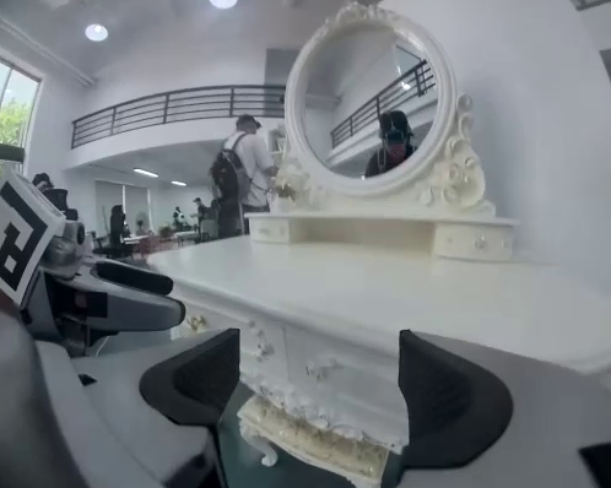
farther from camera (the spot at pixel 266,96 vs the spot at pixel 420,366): the spot at pixel 266,96
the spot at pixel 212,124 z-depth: 7.2 ft
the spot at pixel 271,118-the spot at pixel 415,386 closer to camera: the spot at pixel 415,386
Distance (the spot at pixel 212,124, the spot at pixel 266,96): 2.8 ft
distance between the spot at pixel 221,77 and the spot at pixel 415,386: 10.8 ft
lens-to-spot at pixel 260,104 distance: 7.2 ft
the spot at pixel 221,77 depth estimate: 6.5 ft
